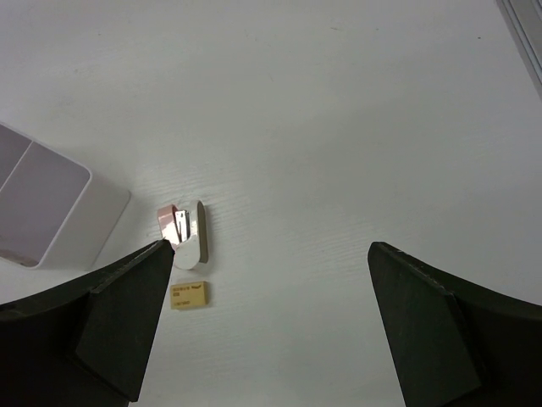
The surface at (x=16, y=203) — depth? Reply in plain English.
The surface at (x=16, y=203) appears at a camera distance of 271 mm.
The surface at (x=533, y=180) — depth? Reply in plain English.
The surface at (x=533, y=180) appears at a camera distance of 311 mm.
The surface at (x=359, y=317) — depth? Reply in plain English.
The surface at (x=359, y=317) appears at a camera distance of 296 mm.
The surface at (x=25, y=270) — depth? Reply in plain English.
The surface at (x=25, y=270) appears at a camera distance of 333 mm.
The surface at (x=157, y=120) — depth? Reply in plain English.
The surface at (x=157, y=120) appears at a camera distance of 360 mm.
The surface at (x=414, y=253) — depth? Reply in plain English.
The surface at (x=414, y=253) appears at a camera distance of 305 mm.
